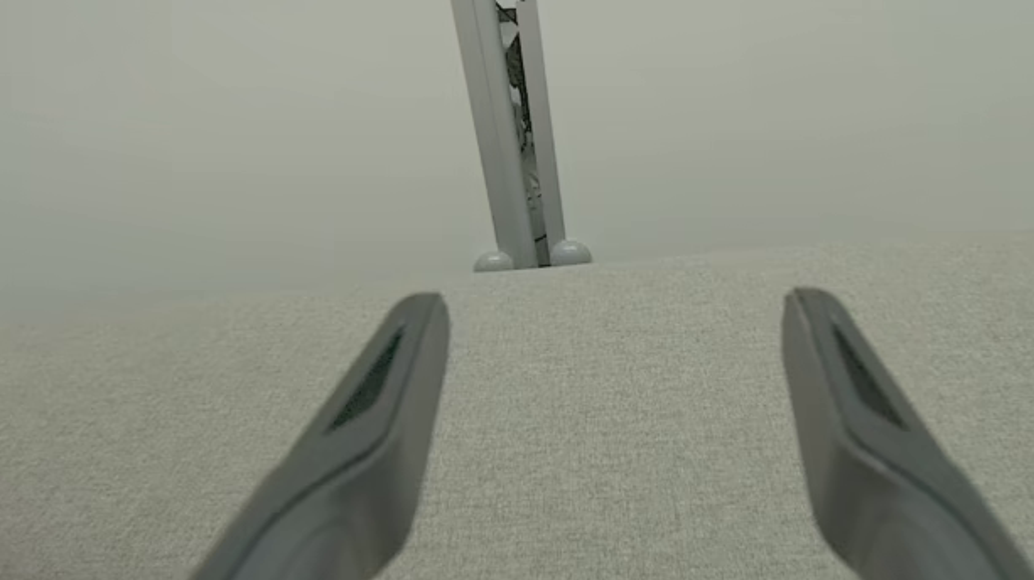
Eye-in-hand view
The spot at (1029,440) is 0mm above the table.
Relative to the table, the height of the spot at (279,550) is 163mm.
